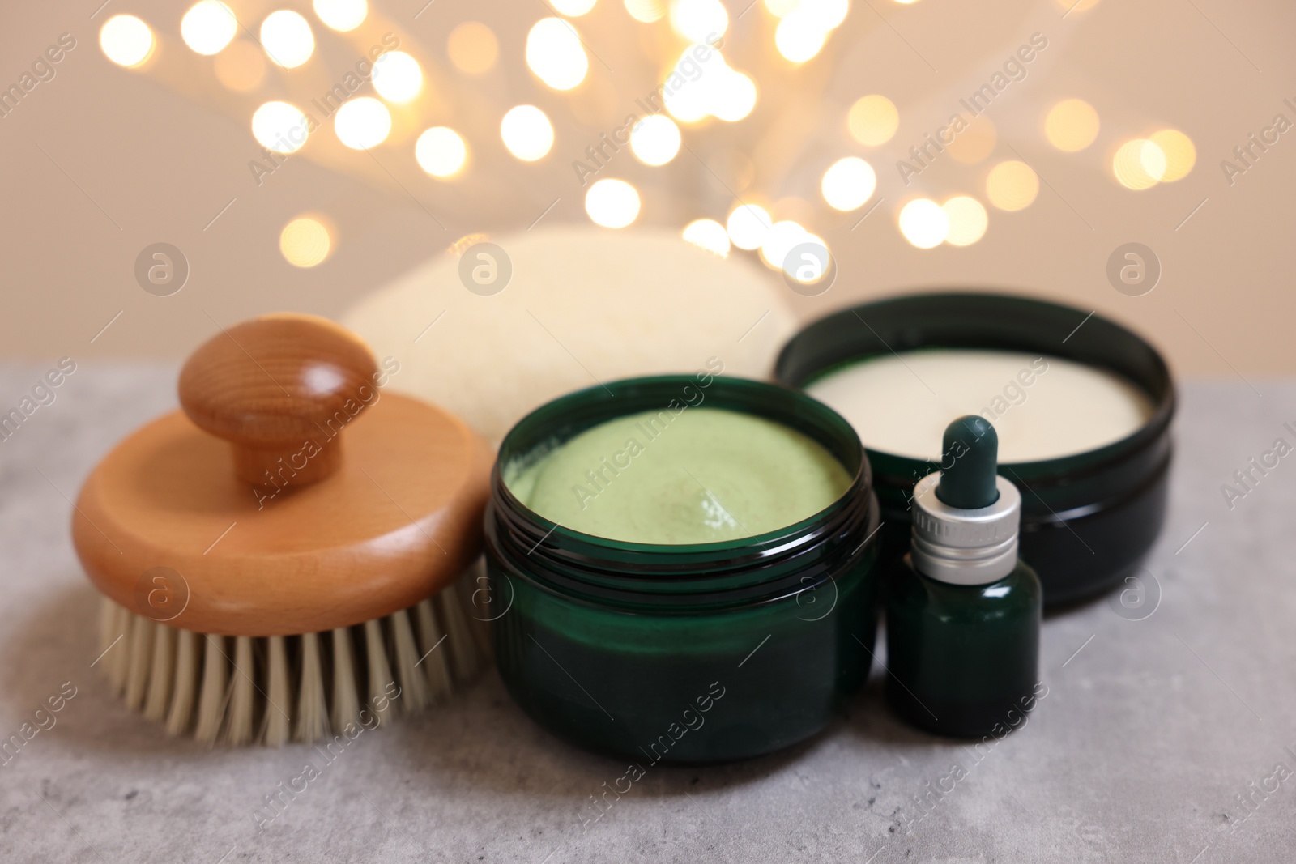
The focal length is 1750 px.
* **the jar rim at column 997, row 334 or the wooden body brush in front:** the wooden body brush
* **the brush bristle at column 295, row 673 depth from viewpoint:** 35.9 cm
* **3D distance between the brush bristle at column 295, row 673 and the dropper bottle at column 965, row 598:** 13.7 cm
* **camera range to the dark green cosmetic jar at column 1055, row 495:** 36.0 cm
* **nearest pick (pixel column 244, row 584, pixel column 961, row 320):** pixel column 244, row 584
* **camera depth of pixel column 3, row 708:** 36.5 cm
